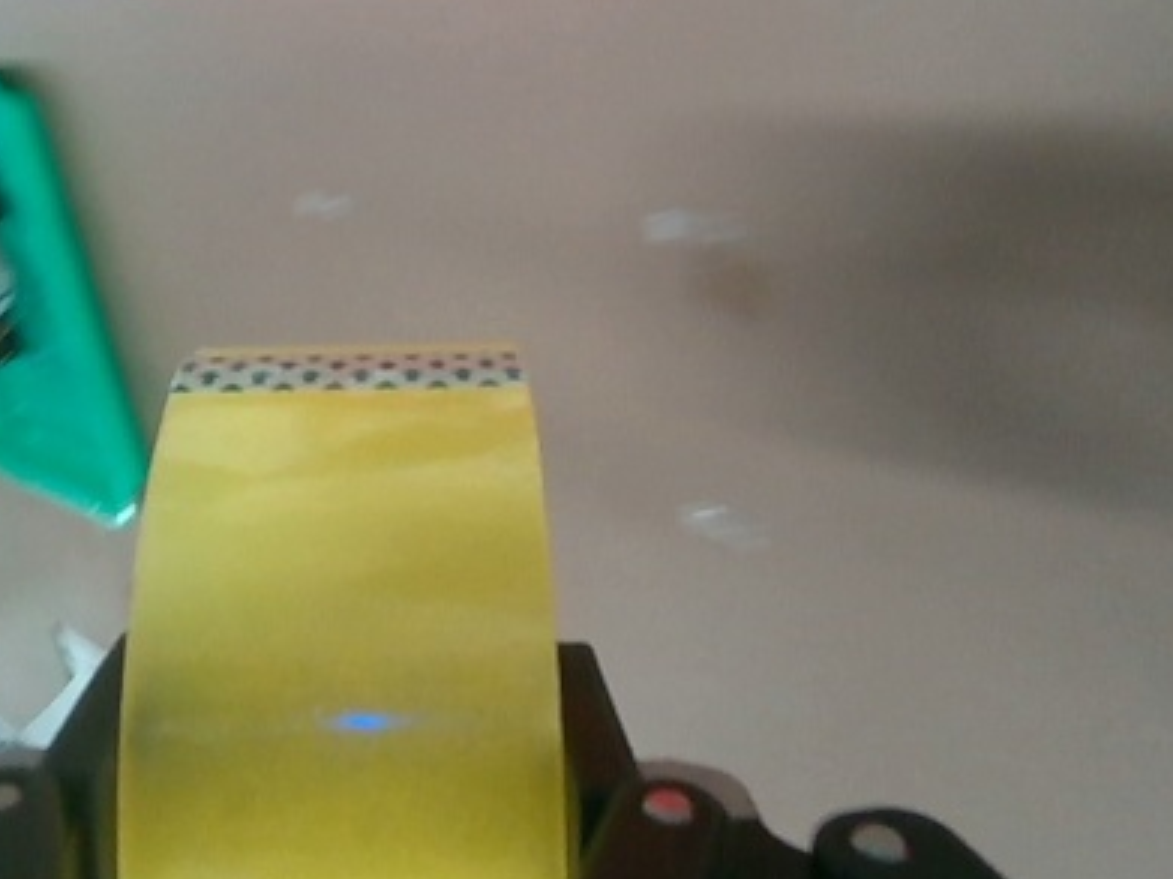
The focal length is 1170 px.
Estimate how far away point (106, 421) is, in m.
0.806
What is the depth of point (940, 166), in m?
0.359
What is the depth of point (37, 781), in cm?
11.9
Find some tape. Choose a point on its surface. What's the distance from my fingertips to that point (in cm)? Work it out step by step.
Where the fingertips would meet: at (366, 700), depth ≈ 16.4 cm
Tape: at (346, 811), depth ≈ 13.3 cm
Ahead = object depth − fingertip depth = 13.3 − 16.4 = -3.1 cm
Right of the fingertips ≈ 0.0 cm
Down from the fingertips ≈ 0.2 cm
Straight-line distance = √(ahead² + right² + down²) = √((-3.1)² + 0.0² + 0.2²) = 3.1 cm
